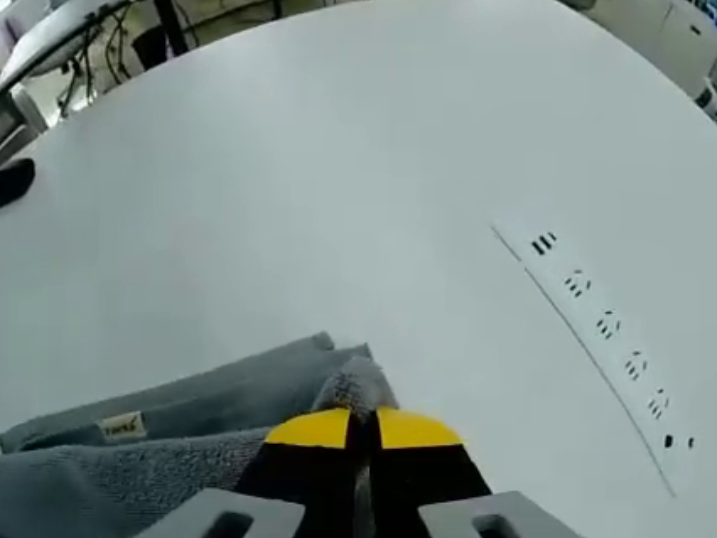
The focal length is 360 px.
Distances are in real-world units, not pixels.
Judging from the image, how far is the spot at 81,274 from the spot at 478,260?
I get 33.2 centimeters.
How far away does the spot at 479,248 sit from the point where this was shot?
Maybe 25.3 centimeters.
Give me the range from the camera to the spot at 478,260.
The camera is 24.9 centimeters from the spot at 478,260.
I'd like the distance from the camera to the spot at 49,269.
24.8 centimeters or so.
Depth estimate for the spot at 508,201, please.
Roughly 27.3 centimeters from the viewpoint.
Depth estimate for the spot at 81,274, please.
I'd say 24.6 centimeters.
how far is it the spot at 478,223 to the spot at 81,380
Approximately 33.5 centimeters.
